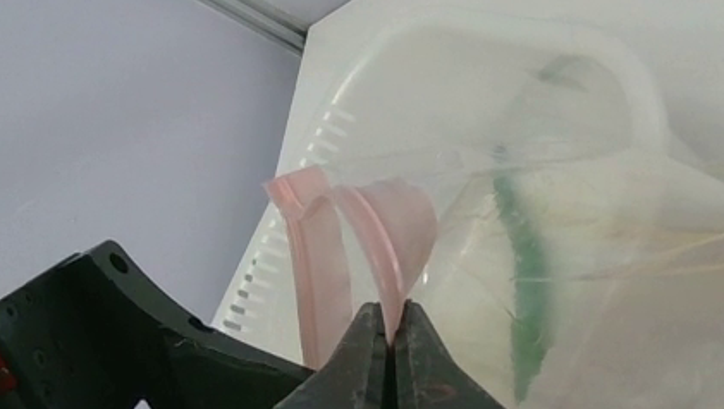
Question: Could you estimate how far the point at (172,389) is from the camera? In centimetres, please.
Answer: Around 22.8 centimetres.

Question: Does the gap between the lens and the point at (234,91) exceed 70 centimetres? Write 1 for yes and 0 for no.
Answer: 1

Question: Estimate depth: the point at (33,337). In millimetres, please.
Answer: About 211 millimetres from the camera.

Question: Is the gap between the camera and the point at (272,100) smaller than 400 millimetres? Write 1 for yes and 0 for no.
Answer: 0

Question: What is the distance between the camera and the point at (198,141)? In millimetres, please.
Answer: 871 millimetres or so.

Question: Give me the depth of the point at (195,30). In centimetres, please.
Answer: That's 89.5 centimetres.

